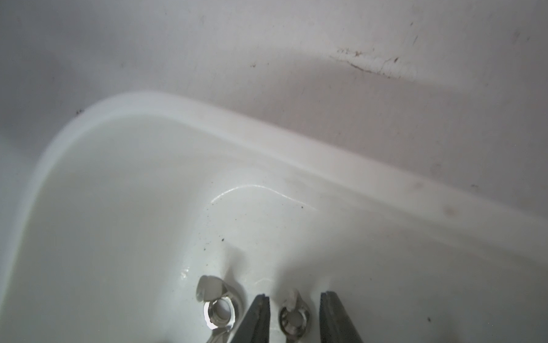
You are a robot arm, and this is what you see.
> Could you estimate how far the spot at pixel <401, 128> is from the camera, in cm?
Roughly 9.3 cm from the viewpoint.
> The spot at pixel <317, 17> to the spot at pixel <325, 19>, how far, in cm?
Approximately 0.4 cm.
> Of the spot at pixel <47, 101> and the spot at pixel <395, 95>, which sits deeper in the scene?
That's the spot at pixel <47, 101>.
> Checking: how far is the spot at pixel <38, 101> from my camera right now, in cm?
That's 16.2 cm.
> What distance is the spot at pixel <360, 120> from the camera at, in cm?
Roughly 9.8 cm.
